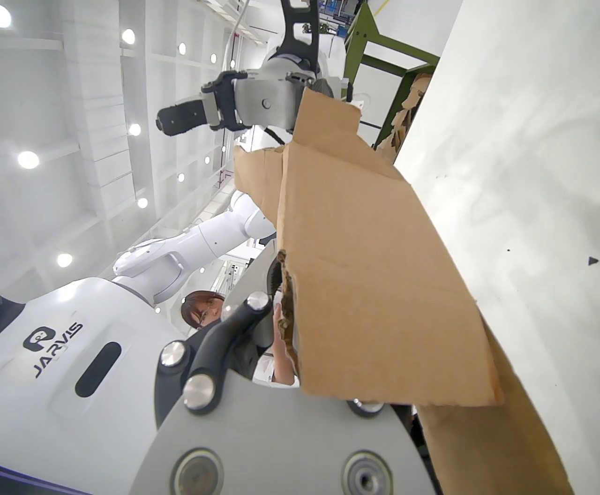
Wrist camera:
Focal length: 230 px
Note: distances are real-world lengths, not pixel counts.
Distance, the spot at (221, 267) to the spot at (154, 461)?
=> 624.5cm
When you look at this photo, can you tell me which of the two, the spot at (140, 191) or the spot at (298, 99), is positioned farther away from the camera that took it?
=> The spot at (140, 191)
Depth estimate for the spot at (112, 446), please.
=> 23.5cm
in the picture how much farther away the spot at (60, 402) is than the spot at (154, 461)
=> 17.7cm
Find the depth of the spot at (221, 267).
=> 597.8cm
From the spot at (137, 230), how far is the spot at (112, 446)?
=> 572.1cm
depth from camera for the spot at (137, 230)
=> 493.1cm
